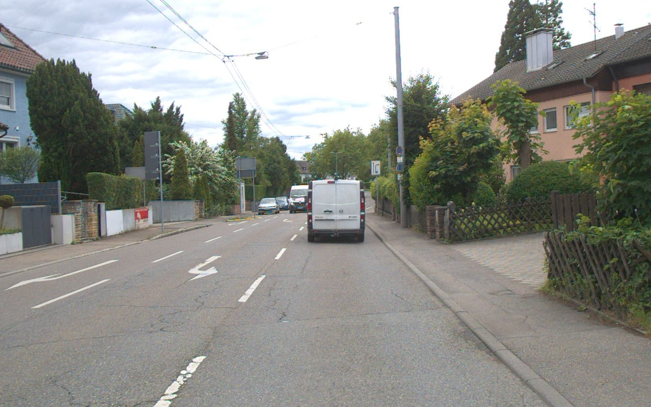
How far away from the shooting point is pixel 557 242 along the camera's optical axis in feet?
29.5

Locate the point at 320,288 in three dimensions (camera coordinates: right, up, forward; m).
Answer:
(-0.08, -1.32, 10.56)

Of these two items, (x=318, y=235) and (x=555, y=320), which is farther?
(x=318, y=235)

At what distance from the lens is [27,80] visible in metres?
32.9

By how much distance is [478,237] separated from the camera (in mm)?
17534

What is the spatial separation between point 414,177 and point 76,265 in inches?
441

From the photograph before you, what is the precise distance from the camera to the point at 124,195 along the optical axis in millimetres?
27723

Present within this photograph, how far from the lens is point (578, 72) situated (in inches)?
1165

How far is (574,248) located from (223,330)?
4606 millimetres

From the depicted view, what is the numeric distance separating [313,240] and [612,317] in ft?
45.0

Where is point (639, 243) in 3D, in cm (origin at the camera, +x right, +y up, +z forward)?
(330, -40, 669)

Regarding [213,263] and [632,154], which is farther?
[213,263]

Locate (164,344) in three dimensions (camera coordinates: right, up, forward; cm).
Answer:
(-165, -138, 671)

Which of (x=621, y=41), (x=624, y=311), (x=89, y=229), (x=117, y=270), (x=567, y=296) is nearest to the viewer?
(x=624, y=311)

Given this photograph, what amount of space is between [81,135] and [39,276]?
608 inches

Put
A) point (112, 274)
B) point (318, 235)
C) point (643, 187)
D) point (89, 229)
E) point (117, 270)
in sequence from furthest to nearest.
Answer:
point (89, 229) → point (318, 235) → point (117, 270) → point (112, 274) → point (643, 187)

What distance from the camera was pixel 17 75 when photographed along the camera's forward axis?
31981 mm

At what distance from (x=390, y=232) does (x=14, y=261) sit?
1235 cm

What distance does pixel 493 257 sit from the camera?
14074 millimetres

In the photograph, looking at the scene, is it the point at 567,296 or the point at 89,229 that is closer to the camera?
the point at 567,296

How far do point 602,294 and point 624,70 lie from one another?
24.7m

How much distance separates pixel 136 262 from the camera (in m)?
15.7

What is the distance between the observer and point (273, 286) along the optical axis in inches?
424
